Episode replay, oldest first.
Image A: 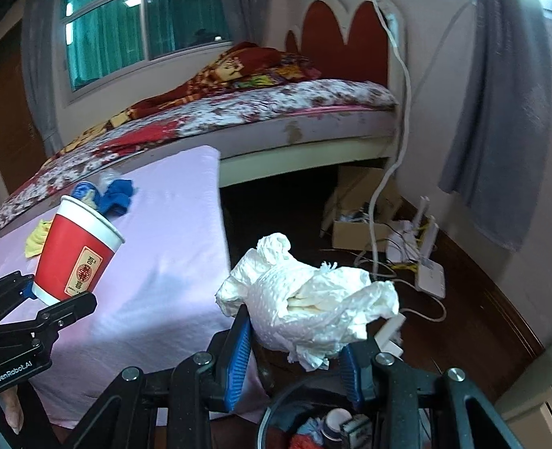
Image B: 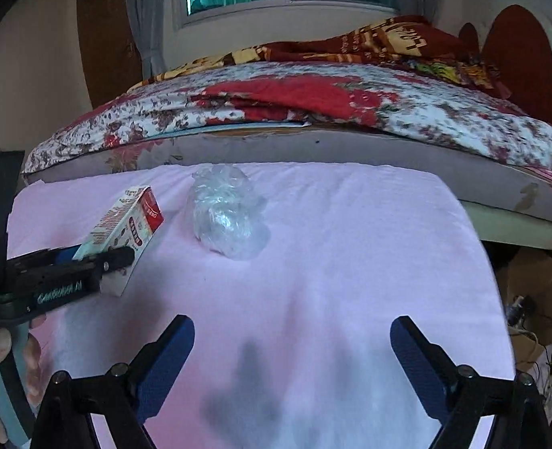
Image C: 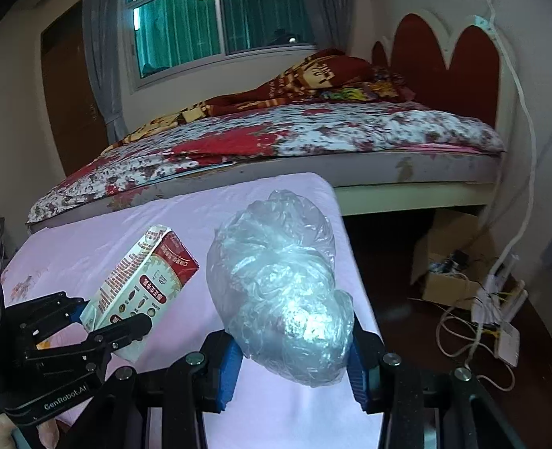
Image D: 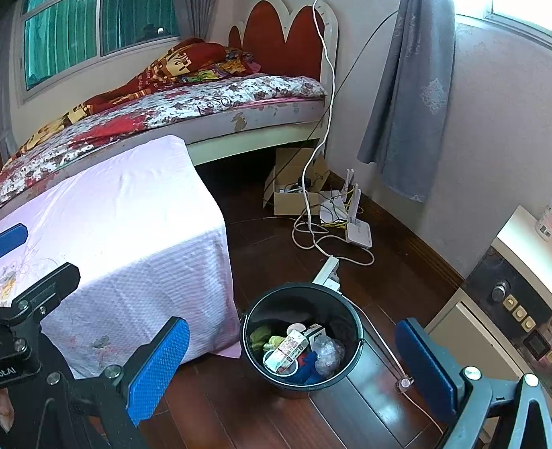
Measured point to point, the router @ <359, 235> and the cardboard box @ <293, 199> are 0.32 metres apart.
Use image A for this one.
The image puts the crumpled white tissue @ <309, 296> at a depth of 0.09 metres.
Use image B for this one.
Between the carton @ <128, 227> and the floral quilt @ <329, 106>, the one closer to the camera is the carton.
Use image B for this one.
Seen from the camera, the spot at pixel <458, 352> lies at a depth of 0.12 metres.
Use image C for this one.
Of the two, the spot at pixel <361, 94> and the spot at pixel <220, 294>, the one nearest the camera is the spot at pixel <220, 294>.
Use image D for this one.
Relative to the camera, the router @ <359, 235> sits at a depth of 0.96 metres.
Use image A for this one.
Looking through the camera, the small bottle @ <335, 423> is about 0.36 metres away.
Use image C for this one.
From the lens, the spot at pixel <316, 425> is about 0.15 metres away.
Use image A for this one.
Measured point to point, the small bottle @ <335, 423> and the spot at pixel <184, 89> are 1.89 metres apart.
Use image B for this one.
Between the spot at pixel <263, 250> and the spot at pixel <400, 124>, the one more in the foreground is the spot at pixel <263, 250>.
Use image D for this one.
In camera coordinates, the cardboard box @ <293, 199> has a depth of 1.06 metres.
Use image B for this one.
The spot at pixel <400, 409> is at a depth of 0.10 metres.
